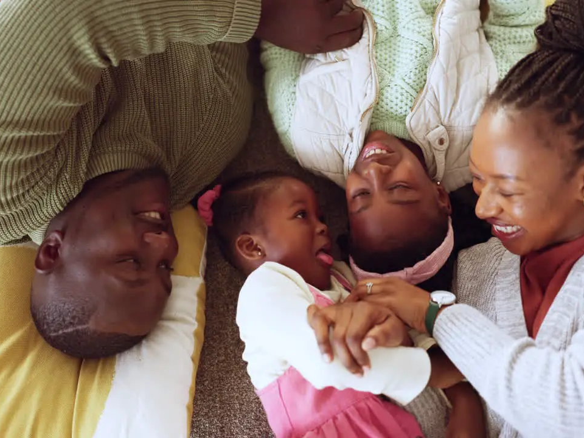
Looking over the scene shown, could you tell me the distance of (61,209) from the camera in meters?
1.10

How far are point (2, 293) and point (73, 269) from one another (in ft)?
0.84

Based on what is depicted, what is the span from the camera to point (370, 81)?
48.0 inches

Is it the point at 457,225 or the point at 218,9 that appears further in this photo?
the point at 457,225

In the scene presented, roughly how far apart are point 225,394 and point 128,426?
0.75 ft

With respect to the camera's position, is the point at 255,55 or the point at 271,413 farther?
the point at 255,55

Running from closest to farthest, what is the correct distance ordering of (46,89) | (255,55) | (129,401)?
(46,89) → (129,401) → (255,55)

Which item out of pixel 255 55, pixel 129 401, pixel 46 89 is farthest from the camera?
pixel 255 55

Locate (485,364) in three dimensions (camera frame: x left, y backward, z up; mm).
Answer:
(-295, -875, -221)

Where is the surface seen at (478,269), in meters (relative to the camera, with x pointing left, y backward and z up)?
(-0.38, -1.16, -0.10)

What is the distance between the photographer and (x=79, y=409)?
3.80 ft

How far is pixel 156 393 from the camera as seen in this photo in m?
1.15

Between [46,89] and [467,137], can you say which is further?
[467,137]

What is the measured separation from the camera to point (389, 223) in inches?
45.3

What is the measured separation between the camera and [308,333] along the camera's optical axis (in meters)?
0.91

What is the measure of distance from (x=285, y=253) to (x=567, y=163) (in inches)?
21.7

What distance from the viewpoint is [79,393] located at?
1163 millimetres

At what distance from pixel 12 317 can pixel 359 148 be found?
0.78m

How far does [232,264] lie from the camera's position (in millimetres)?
1293

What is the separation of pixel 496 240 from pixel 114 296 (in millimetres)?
756

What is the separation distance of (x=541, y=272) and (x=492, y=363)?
0.87 ft

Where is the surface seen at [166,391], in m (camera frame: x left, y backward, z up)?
(0.24, -1.16, -0.34)

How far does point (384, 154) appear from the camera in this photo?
1.19 m
